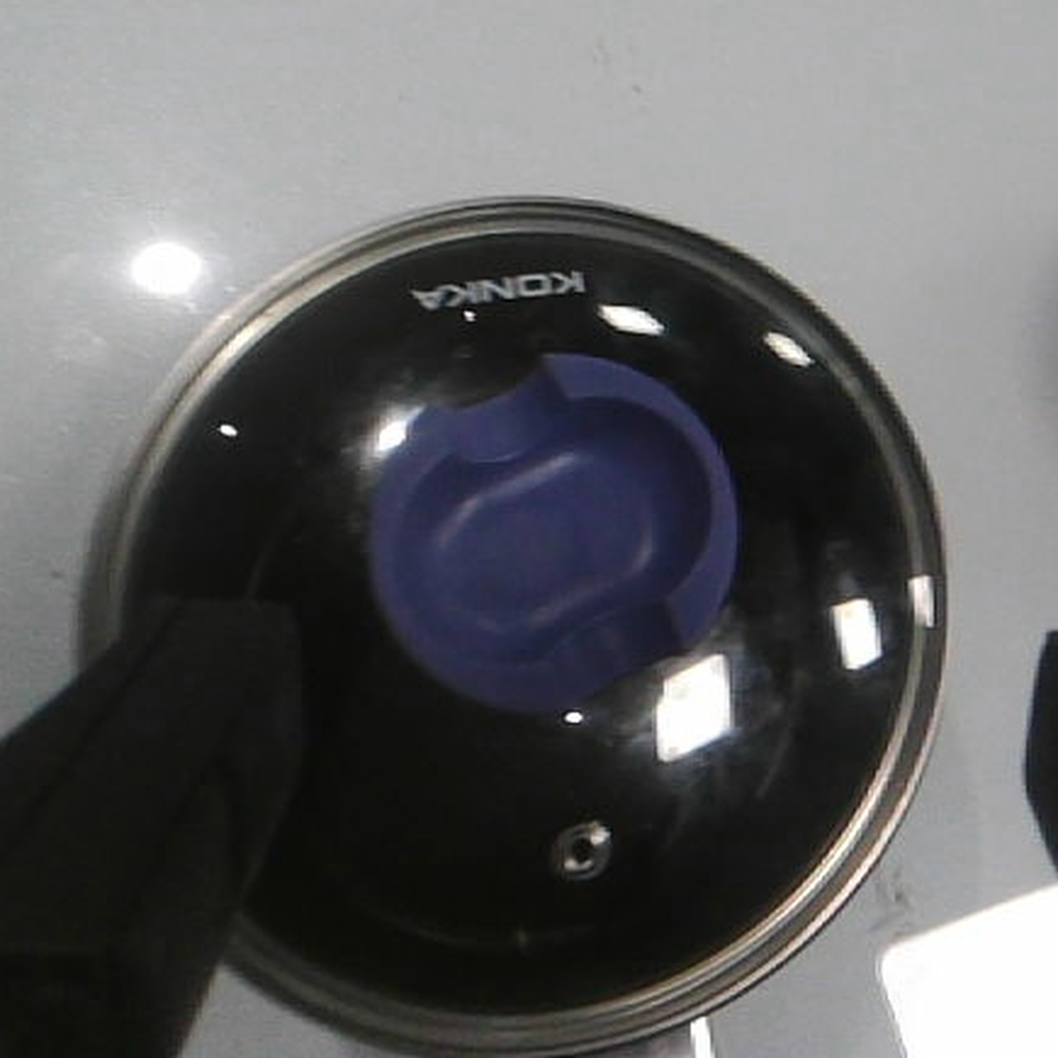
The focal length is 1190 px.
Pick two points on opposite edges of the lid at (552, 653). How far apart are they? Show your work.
Actual size ≈ 17.2 cm
Edges: (353, 241), (719, 999)
Apparent size = √((719 − 353)² + (999 − 241)²) = 842 px
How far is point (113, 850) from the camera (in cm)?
7.5
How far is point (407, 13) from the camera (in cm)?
38.4
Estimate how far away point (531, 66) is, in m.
0.384
